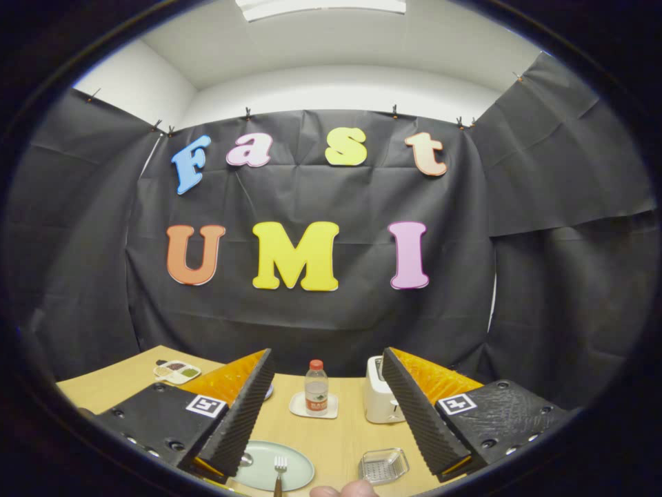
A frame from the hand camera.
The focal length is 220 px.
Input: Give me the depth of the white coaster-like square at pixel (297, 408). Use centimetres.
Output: 45.6 centimetres.
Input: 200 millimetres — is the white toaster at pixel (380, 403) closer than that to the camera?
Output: no
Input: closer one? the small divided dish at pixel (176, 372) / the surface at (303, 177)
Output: The small divided dish at pixel (176, 372) is the nearer one.
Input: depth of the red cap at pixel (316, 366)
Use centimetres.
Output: Estimated at 42.3 centimetres.
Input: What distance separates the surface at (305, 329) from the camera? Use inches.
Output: Somewhere near 31.3 inches.
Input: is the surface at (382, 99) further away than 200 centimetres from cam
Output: no
